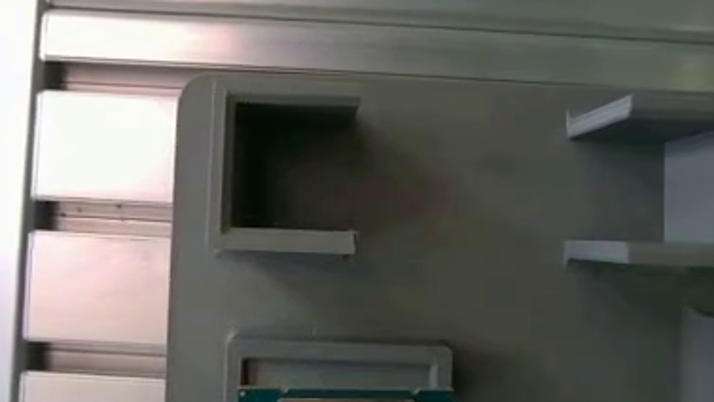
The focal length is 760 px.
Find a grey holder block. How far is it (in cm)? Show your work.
Position in the image: (709, 141)
Edges: (667, 97), (667, 266)
Span in the image = 266 − 97 = 169 px
True span ≈ 3.8 cm
Depth = focal length × true span ÷ span in the image = 760 × 3.8 ÷ 169 = 17.1 cm
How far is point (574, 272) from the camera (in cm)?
20.6
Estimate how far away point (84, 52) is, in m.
0.21
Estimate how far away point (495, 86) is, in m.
0.21
